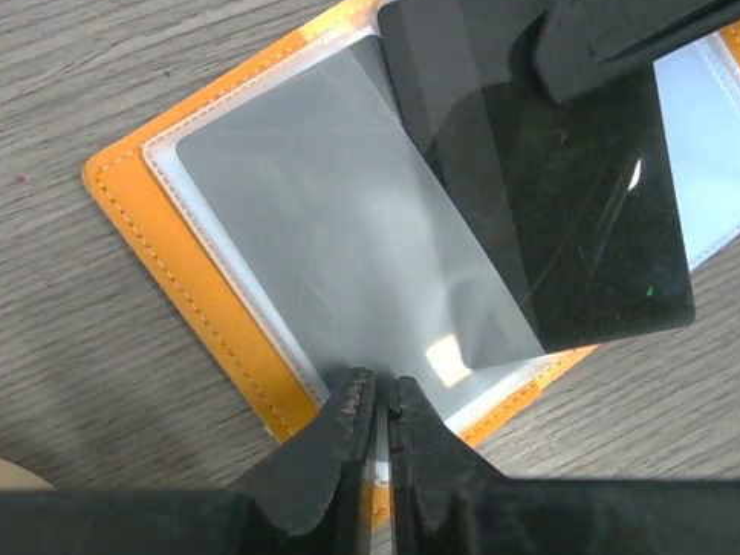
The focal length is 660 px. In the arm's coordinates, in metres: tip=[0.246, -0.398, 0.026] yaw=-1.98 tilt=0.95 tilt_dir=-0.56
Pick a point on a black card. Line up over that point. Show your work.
Black card: at (537, 201)
Going straight down, the gripper lands at: (371, 388)
Error right in the picture ≈ 0.033 m
Error up in the picture ≈ 0.042 m
Picture right, in the arm's axes = (cos(yaw), sin(yaw)) = (cos(-1.98), sin(-1.98)) = (-0.398, -0.917)
Picture up, in the arm's axes = (-sin(yaw), cos(yaw)) = (0.917, -0.398)
Move = error right × picture right + error up × picture up = 0.033 × (-0.398, -0.917) + 0.042 × (0.917, -0.398) = (0.025, -0.047) m
Target = tip + move = (0.246, -0.398) + (0.025, -0.047) = (0.271, -0.445) m
Distance to move = √(0.025² + (-0.047)²) = 0.053 m
Lined up before moving (within 0.02 m)? 0.053 ≥ 0.02, so no
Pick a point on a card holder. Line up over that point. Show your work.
Card holder: at (187, 268)
Going straight down, the gripper lands at: (371, 388)
Error right in the picture ≈ -0.042 m
Error up in the picture ≈ 0.026 m
Picture right, in the arm's axes = (cos(yaw), sin(yaw)) = (cos(-1.98), sin(-1.98)) = (-0.398, -0.917)
Picture up, in the arm's axes = (-sin(yaw), cos(yaw)) = (0.917, -0.398)
Move = error right × picture right + error up × picture up = -0.042 × (-0.398, -0.917) + 0.026 × (0.917, -0.398) = (0.041, 0.028) m
Target = tip + move = (0.246, -0.398) + (0.041, 0.028) = (0.287, -0.370) m
Distance to move = √(0.041² + 0.028²) = 0.050 m
Lined up before moving (within 0.02 m)? 0.050 ≥ 0.02, so no
